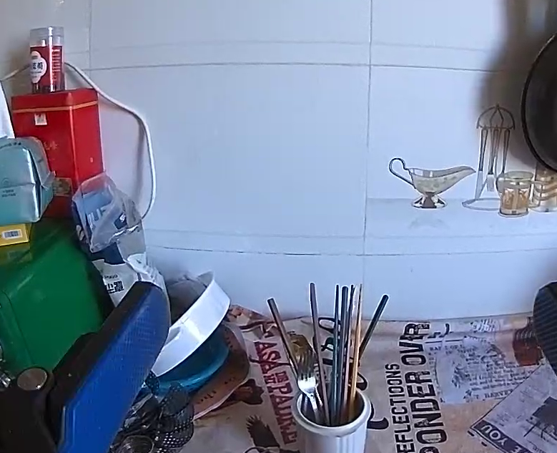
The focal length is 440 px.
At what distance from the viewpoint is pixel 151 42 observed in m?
0.606

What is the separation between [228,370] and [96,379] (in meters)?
0.598

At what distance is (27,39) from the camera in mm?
623

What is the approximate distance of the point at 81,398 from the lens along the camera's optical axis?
0.081 meters

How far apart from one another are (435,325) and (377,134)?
332 mm

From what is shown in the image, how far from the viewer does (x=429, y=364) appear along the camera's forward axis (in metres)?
0.676

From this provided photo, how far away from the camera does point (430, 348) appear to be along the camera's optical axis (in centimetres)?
71.2

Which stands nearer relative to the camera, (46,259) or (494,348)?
(46,259)

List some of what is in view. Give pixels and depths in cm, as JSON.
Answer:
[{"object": "fork", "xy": [306, 373], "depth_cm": 52.0}]

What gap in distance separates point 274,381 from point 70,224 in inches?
15.23

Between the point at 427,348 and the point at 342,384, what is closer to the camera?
the point at 342,384

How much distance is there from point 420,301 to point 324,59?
16.73 inches

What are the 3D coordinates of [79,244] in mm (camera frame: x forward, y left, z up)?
(582, 285, -33)

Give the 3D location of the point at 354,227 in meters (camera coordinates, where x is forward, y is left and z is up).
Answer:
(0.676, -0.117, -0.002)

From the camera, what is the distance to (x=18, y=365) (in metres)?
0.441

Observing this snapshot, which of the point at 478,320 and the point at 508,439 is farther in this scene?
the point at 478,320

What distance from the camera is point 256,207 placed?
68.2cm

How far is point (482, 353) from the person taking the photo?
0.682 meters
